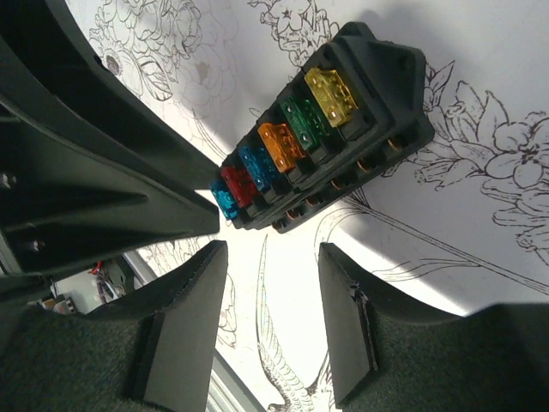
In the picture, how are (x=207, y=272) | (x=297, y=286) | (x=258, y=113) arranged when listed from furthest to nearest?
(x=297, y=286), (x=258, y=113), (x=207, y=272)

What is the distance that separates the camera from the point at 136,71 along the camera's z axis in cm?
25.5

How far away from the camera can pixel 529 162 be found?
0.102 meters

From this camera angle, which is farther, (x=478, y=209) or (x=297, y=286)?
(x=297, y=286)

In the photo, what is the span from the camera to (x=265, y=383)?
0.258 m

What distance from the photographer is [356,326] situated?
0.080 m

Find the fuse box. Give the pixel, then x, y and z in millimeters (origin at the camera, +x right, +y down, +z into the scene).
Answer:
(343,112), at (20, -29, 103)

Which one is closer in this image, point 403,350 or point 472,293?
point 403,350

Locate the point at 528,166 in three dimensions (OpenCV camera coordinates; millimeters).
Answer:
(78, -13, 103)

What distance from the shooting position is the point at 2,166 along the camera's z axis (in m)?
0.117

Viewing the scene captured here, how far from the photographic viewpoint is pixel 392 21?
118mm

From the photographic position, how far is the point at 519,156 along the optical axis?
104mm

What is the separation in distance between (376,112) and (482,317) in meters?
0.078

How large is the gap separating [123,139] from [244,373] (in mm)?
210

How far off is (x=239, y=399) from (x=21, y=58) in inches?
11.49

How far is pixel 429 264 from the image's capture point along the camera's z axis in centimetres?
13.6

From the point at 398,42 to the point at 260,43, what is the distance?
0.071 metres

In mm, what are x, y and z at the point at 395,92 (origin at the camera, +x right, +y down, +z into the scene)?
(39, -38, 110)
